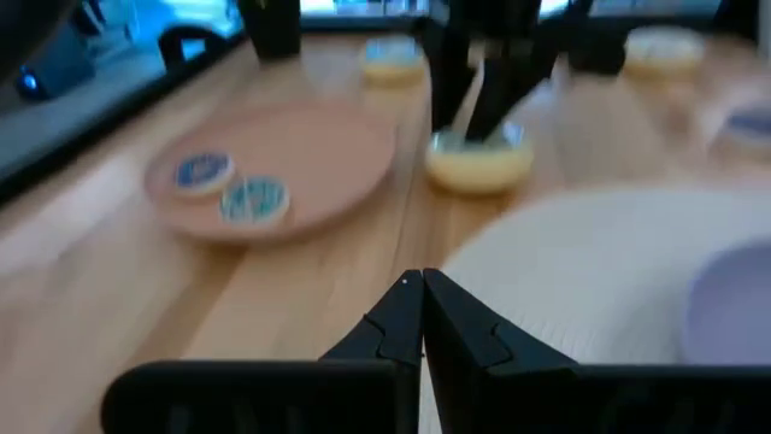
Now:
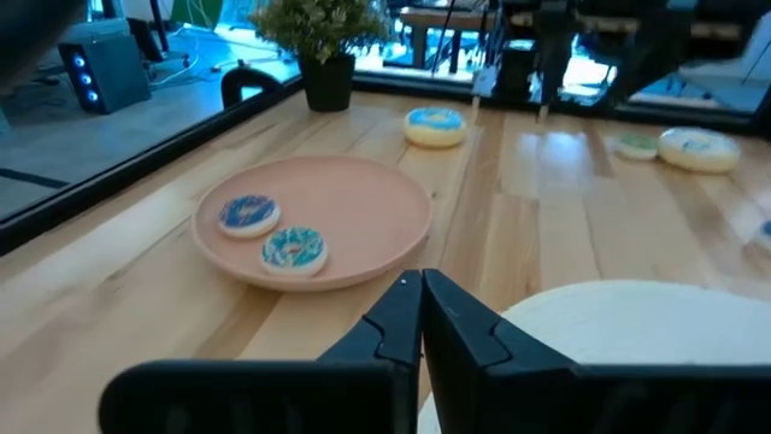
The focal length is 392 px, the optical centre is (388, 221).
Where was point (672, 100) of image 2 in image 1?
[637, 3]
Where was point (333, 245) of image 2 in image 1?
[294, 192]
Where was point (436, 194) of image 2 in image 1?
[399, 129]
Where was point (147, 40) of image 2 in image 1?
[79, 12]
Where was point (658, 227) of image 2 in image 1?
[625, 134]
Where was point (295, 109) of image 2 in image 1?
[243, 61]
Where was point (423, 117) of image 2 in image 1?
[380, 53]
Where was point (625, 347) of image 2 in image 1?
[598, 252]
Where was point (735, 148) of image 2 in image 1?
[701, 45]
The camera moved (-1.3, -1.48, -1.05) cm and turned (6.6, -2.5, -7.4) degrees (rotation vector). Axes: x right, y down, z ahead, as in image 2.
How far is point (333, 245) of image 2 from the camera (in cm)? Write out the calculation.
In image 1: (294, 192)
Lens distortion: small
With the camera's turn undone = (294, 192) rotated by (-6.6, 2.5, 7.4) degrees = (314, 227)
Disparity in x = 314 - 333 = -19 px
Pixels from centre = 314 - 388 = -74 px
Depth = (focal length * move right - pixels from centre * move ahead) / disparity = (392 * (-1.3) - (-74) * (-1.05)) / (-19) = (-509.6 - 77.7) / (-19) = -587.3 / (-19) = 30.9 cm
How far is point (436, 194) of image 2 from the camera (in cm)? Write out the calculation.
In image 1: (399, 129)
Lens distortion: small
With the camera's turn undone = (399, 129) rotated by (-6.6, 2.5, 7.4) degrees = (424, 179)
Disparity in y = 179 - 194 = -15 px
Pixels from centre = 179 - 221 = -42 px
Depth = (focal length * move down - pixels from centre * move ahead) / disparity = (392 * (-1.48) - (-42) * (-1.05)) / (-15) = (-580.16 - 44.1) / (-15) = -624.26 / (-15) = 41.6 cm
